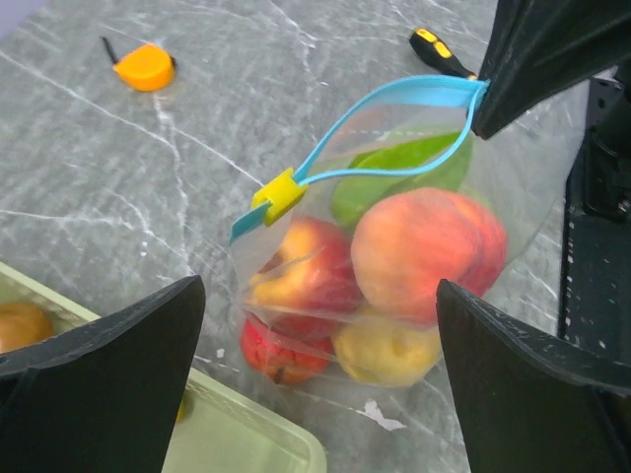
Along the camera's viewing axis, the spot at pixel x=102, y=254 is 0.39 m out.
Along the camera's viewing axis, the spot at pixel x=8, y=272 is 0.29 m out.
Along the camera's viewing axis, the spot at pixel x=600, y=349 is 0.33 m out.
